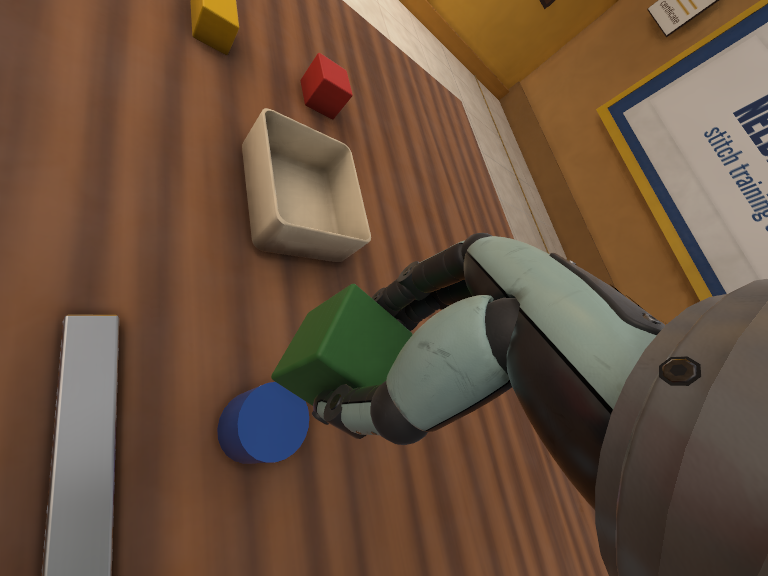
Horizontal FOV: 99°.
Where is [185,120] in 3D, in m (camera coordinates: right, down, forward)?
(-0.174, -0.147, 0.287)

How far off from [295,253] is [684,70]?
5133mm

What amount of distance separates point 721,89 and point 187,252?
504.0 cm

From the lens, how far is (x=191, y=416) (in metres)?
0.209

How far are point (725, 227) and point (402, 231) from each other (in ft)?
14.222

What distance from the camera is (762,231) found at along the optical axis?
9.915 ft

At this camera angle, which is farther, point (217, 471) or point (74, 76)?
point (74, 76)

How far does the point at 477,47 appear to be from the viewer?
168.42 inches

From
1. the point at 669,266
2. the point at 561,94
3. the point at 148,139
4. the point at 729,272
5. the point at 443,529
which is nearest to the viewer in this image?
the point at 148,139

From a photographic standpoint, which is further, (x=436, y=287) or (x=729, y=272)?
(x=729, y=272)

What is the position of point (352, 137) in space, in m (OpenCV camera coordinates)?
(-0.044, -0.210, 0.457)

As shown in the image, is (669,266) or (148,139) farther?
(669,266)

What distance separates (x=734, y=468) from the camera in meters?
0.029

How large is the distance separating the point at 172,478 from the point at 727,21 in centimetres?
566.5

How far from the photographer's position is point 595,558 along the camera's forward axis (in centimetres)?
47.7

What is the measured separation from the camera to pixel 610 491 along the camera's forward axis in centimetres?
4.3

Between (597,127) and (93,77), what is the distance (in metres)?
5.262

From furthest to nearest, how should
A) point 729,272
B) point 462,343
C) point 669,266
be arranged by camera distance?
point 669,266, point 729,272, point 462,343

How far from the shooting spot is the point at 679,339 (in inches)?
1.76

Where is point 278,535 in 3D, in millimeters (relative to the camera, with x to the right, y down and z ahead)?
(-70, 164, 217)

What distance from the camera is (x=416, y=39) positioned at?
3430 mm

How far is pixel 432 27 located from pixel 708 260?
12.831ft

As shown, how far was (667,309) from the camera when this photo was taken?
3.587m
